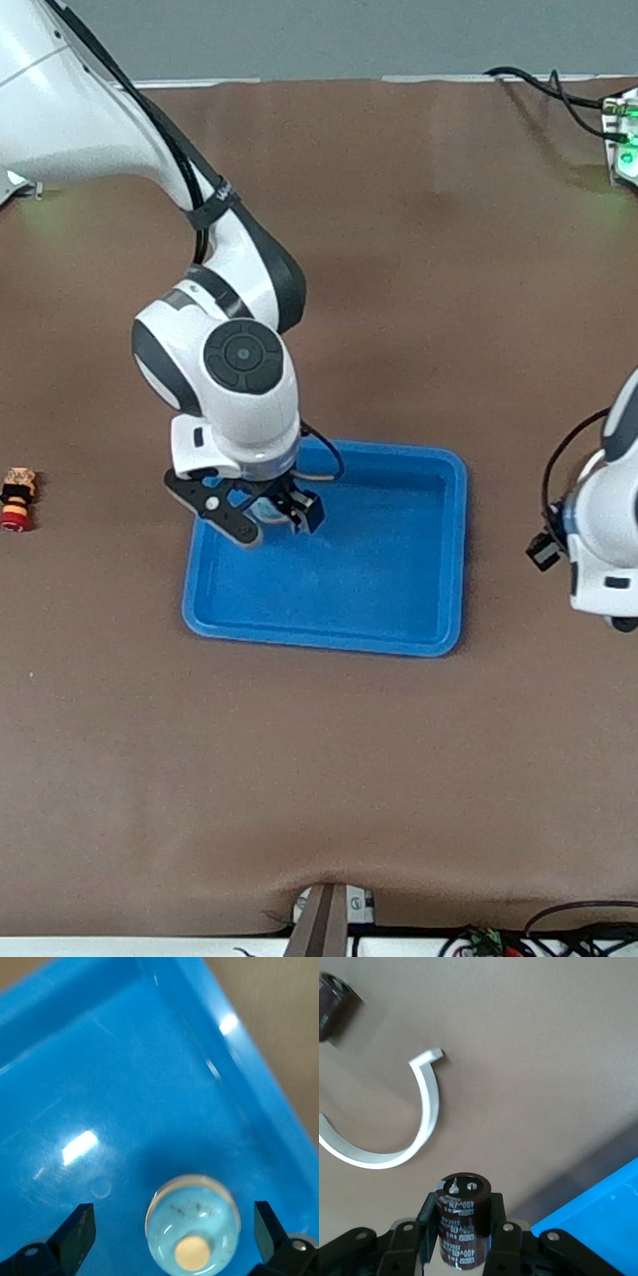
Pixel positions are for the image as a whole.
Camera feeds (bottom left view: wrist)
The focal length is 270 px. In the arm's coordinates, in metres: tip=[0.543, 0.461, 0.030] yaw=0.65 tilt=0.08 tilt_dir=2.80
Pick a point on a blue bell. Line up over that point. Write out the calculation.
Blue bell: pixel (192, 1224)
Spot straight below the gripper: (174, 1207)
Error right in the image ≈ 0.011 m
Error up in the image ≈ -0.007 m
Image right, in the arm's axes = (cos(yaw), sin(yaw)) = (cos(0.65), sin(0.65)) = (0.796, 0.605)
Image up, in the arm's axes = (-sin(yaw), cos(yaw)) = (-0.605, 0.796)
Move = error right × image right + error up × image up = 0.011 × (0.796, 0.605) + (-0.007) × (-0.605, 0.796) = (0.013, 0.001) m
Target = tip + move = (0.543, 0.461) + (0.013, 0.001) = (0.556, 0.462) m
Length of the move = √(0.013² + 0.001²) = 0.013 m
Already lined up (within 0.02 m)? 0.013 < 0.02, so yes
